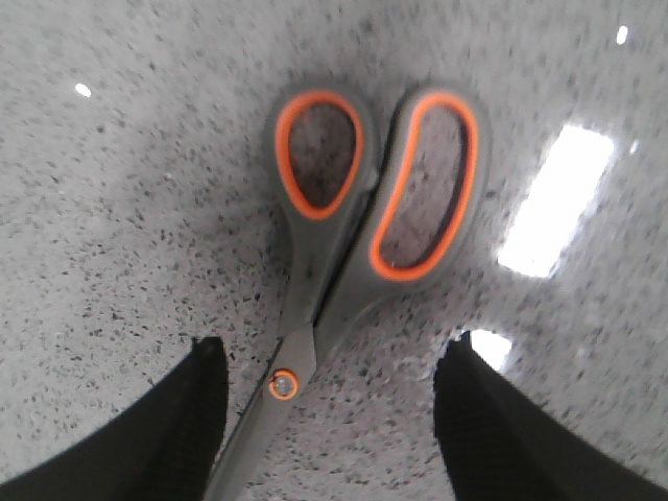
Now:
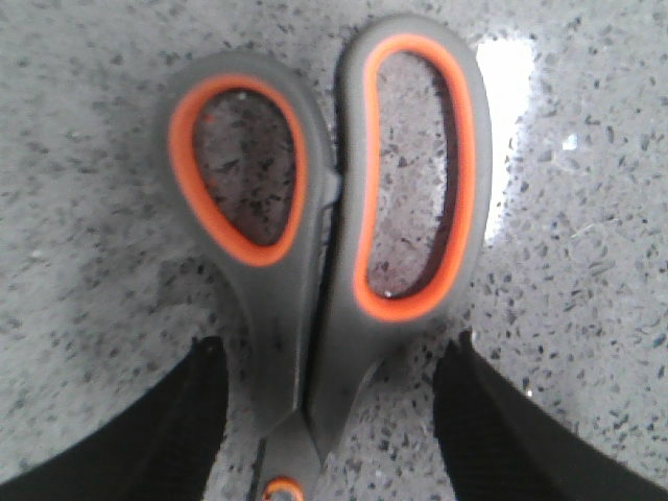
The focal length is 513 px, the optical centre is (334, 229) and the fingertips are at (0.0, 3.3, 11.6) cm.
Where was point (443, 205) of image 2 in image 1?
[446, 211]
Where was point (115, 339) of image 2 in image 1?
[202, 246]
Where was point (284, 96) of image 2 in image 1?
[357, 114]
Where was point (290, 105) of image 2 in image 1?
[360, 120]
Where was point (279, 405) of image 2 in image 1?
[299, 315]
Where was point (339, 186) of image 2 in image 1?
[378, 181]
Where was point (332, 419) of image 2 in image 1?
[331, 336]
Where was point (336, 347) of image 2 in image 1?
[346, 286]
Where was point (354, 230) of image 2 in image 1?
[379, 210]
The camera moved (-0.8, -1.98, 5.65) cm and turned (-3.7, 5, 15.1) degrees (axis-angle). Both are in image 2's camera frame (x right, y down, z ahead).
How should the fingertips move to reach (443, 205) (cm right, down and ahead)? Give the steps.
In image 1: (446, 211)
Lens distortion: small
Corrected for the turn = (446, 211) rotated by (3.7, -5, -15.1) degrees = (388, 156)
Disparity in x = 388 - 443 = -55 px
Pixels from centre = 388 - 334 = 54 px
Depth = (focal length * move right - pixels from centre * move ahead) / disparity = (513 * (-0.8) - 54 * 5.65) / (-55) = (-410.4 - 305.1) / (-55) = -715.5 / (-55) = 13.0 cm
Right of the camera = (x - centre x) * depth / focal length = (443 - 334) * 13.0 / 513 = 2.8 cm
Down from the camera = (y - centre y) * depth / focal length = (205 - 229) * 13.0 / 513 = -0.6 cm
From the fingertips = (right, down, depth) - fingertips = (2.8, -0.6, 13.0) - (0.0, 3.3, 11.6) = (2.8, -3.9, 1.4) cm
Between the fingers? no
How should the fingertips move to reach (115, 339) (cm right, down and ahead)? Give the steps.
In image 1: (202, 246)
Lens distortion: small
Corrected for the turn = (202, 246) rotated by (3.7, -5, -15.1) degrees = (159, 254)
Disparity in y = 254 - 339 = -85 px
Pixels from centre = 254 - 229 = 25 px
Depth = (focal length * move down - pixels from centre * move ahead) / disparity = (513 * (-1.98) - 25 * 5.65) / (-85) = (-1015.74 - 141.25) / (-85) = -1156.99 / (-85) = 13.6 cm
Right of the camera = (x - centre x) * depth / focal length = (115 - 334) * 13.6 / 513 = -5.8 cm
Down from the camera = (y - centre y) * depth / focal length = (339 - 229) * 13.6 / 513 = 2.9 cm
From the fingertips = (right, down, depth) - fingertips = (-5.8, 2.9, 13.6) - (0.0, 3.3, 11.6) = (-5.8, -0.4, 2.0) cm
Between the fingers? no
